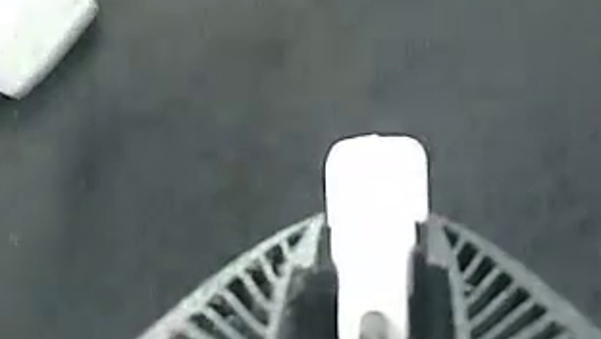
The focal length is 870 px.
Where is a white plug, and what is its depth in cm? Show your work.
Location: (376, 172)
Opposite edges: (330, 248), (413, 248)
Span in pixels = 413 - 330 = 83 px
True span ≈ 1.2 cm
Distance = focal length * true span / span in pixels = 870 * 1.2 / 83 = 12.6 cm
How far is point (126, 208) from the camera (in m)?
0.279
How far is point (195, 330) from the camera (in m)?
0.101
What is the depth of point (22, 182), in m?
0.296
